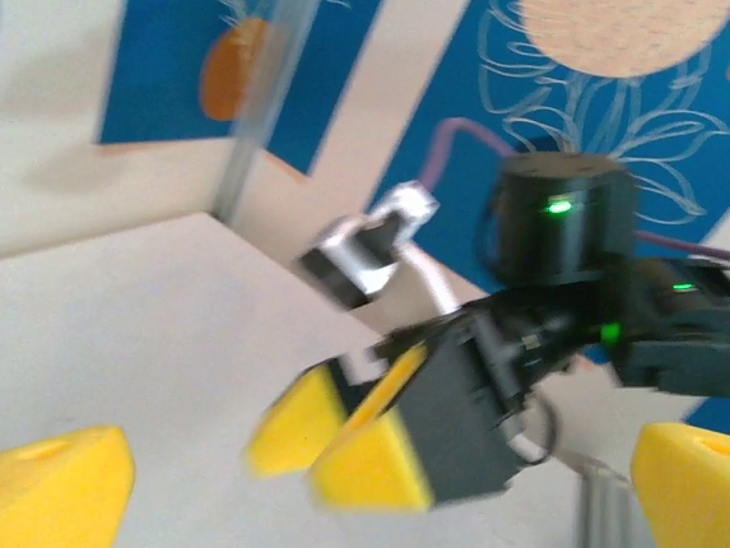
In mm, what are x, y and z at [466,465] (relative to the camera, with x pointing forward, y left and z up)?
(178, -36, -68)

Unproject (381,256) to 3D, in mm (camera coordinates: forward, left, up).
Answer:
(243, -8, 8)

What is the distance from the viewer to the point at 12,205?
0.556m

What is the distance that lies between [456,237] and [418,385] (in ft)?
1.935

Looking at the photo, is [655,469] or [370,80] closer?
[655,469]

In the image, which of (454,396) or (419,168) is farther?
(419,168)

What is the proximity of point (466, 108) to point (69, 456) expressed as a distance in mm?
691

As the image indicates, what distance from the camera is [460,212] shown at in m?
0.734

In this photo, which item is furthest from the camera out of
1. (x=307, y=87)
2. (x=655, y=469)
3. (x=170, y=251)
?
(x=307, y=87)

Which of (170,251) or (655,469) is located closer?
(655,469)

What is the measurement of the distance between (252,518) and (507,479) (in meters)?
0.329

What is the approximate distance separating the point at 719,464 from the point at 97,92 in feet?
2.144

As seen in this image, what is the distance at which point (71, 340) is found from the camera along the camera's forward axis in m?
0.515

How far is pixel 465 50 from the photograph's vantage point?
67.1cm

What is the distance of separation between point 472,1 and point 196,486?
0.654 metres

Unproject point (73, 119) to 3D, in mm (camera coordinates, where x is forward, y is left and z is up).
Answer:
(560, 328, 174)

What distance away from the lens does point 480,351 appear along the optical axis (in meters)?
0.194

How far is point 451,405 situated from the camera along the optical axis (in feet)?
0.592

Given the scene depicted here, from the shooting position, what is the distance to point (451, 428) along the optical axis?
0.178 metres

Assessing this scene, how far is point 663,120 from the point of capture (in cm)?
59.5

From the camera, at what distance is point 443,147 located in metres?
0.714

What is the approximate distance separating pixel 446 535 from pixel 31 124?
60.6 centimetres

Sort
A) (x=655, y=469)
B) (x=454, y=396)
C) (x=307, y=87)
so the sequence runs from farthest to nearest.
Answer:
(x=307, y=87), (x=454, y=396), (x=655, y=469)
